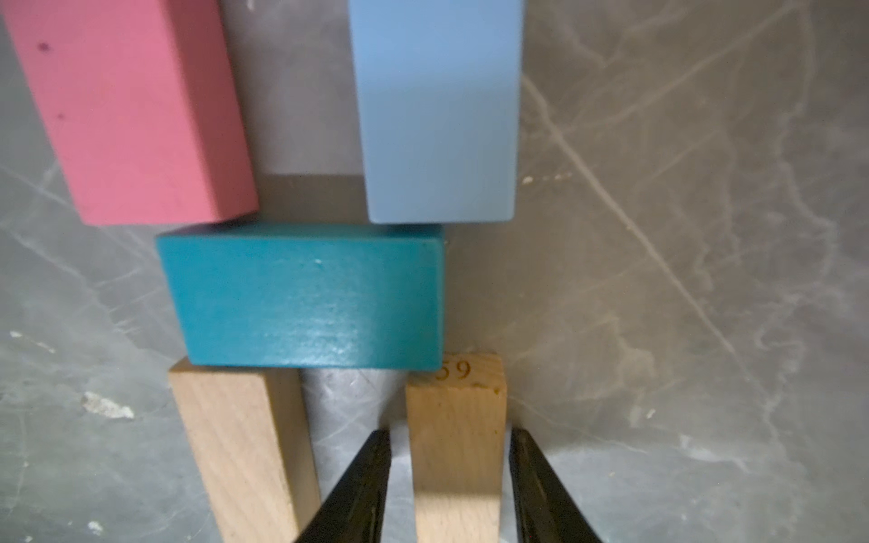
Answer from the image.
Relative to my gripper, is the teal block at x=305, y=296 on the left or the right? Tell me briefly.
Left.
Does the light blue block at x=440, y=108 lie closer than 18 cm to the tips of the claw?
yes
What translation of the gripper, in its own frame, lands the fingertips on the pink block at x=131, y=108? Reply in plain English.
5.7 cm to the left, 8.8 cm up and 0.2 cm back to reach the pink block at x=131, y=108.
